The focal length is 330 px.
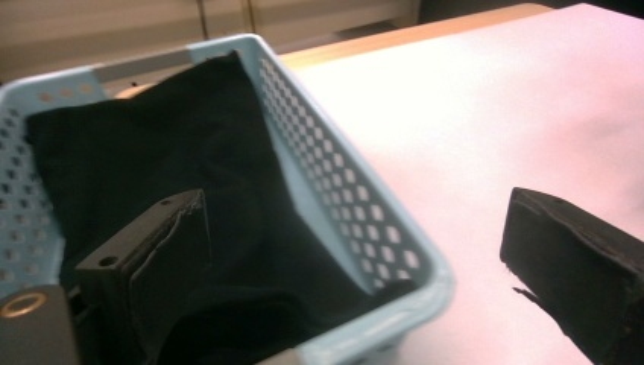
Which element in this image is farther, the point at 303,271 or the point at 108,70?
the point at 108,70

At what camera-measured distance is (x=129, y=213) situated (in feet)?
0.78

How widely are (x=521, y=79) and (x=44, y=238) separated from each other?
50.3 centimetres

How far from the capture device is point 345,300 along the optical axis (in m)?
0.20

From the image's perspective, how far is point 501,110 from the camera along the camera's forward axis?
13.95 inches

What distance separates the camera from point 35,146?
9.68 inches

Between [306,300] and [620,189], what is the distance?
27.0 cm

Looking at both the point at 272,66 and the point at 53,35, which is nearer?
the point at 272,66

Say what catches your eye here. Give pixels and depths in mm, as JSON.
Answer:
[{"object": "black cloth", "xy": [152, 160], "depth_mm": 268}]

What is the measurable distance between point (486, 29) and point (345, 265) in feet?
1.63

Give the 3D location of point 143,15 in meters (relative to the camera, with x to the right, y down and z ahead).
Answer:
(-0.665, -0.619, 1.220)

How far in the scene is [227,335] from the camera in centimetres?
15.7

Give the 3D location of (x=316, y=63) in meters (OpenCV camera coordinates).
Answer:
(-0.007, -0.180, 0.499)

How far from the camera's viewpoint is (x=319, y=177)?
238mm

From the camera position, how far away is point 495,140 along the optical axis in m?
0.32

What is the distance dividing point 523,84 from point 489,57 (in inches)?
3.09

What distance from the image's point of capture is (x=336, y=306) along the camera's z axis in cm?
19.8

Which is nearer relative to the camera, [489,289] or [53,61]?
[489,289]
